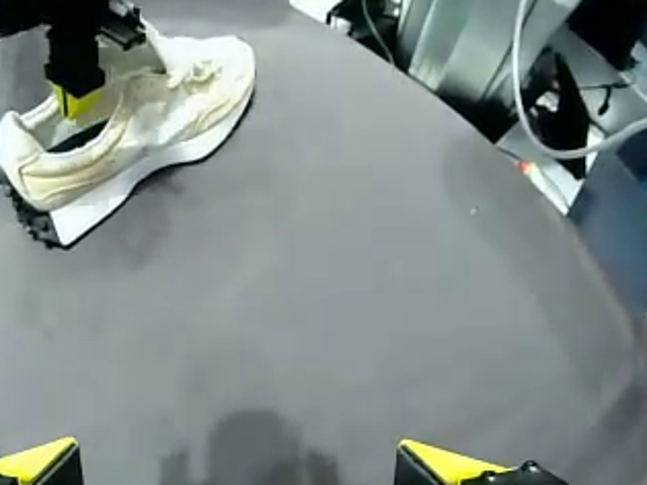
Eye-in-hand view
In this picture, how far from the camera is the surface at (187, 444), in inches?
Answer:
11.0
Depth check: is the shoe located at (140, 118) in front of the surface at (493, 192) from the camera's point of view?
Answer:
Yes
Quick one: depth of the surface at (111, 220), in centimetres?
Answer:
35.5
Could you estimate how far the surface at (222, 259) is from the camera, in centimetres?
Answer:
35.9
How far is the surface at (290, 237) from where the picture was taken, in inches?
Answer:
15.1
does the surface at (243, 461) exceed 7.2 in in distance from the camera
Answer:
Yes
